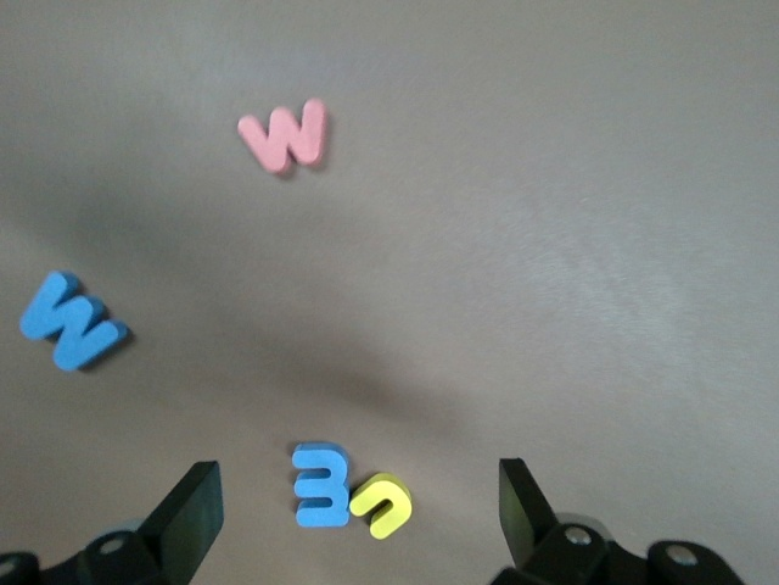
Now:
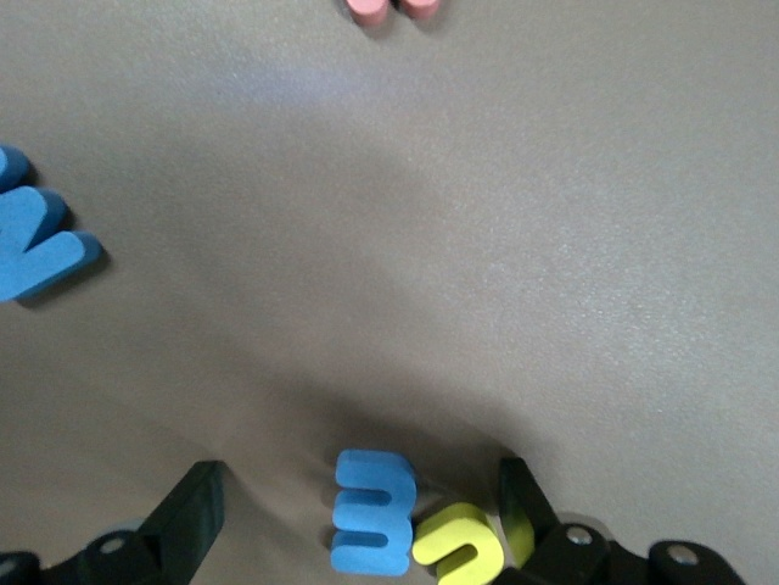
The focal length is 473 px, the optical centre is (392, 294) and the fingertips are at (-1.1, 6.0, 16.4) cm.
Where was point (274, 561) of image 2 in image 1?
[260, 525]
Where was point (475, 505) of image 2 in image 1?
[391, 473]
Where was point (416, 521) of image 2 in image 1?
[353, 487]
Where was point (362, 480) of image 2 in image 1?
[311, 462]
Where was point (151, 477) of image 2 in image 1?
[160, 476]
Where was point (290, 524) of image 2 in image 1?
[268, 498]
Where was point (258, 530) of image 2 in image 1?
[247, 505]
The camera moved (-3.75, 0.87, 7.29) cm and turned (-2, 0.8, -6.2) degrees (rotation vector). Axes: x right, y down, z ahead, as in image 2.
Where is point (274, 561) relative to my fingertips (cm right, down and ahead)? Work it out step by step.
Match in image 1: (260, 525)
Lens distortion: small
Corrected for the turn = (260, 525) rotated by (2, -0.8, 6.2) degrees = (232, 490)
Shift in y = 490 - 561 = -71 px
Pixels from centre = 490 - 294 = 196 px
Depth = (focal length × move down - pixels from centre × move ahead) / shift = (473 × 0.87 - 196 × 7.29) / (-71) = (411.51 - 1428.84) / (-71) = -1017.33 / (-71) = 14.3 cm
Right of the camera = (x - centre x) × depth / focal length = (274 - 392) × 14.3 / 473 = -3.6 cm
Down from the camera = (y - centre y) × depth / focal length = (561 - 294) × 14.3 / 473 = 8.1 cm
From the fingertips = (right, down, depth) - fingertips = (-3.6, 8.1, 14.3) - (-1.1, 6.0, 16.4) = (-2.5, 2.1, -2.1) cm
Between the fingers? no
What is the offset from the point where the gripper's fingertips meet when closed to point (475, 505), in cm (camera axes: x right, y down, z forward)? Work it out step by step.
Match in image 1: (391, 473)
Lens distortion: small
Corrected for the turn = (391, 473) rotated by (2, -0.8, 6.2) degrees = (366, 453)
Shift in x = 366 - 475 = -109 px
Pixels from centre = 366 - 392 = -26 px
Depth = (focal length × move right - pixels from centre × move ahead) / shift = (473 × (-3.75) - (-26) × 7.29) / (-109) = (-1773.75 - (-189.54)) / (-109) = -1584.21 / (-109) = 14.5 cm
Right of the camera = (x - centre x) × depth / focal length = (475 - 392) × 14.5 / 473 = 2.5 cm
Down from the camera = (y - centre y) × depth / focal length = (505 - 294) × 14.5 / 473 = 6.5 cm
From the fingertips = (right, down, depth) - fingertips = (2.5, 6.5, 14.5) - (-1.1, 6.0, 16.4) = (3.6, 0.5, -1.9) cm
Between the fingers? maybe
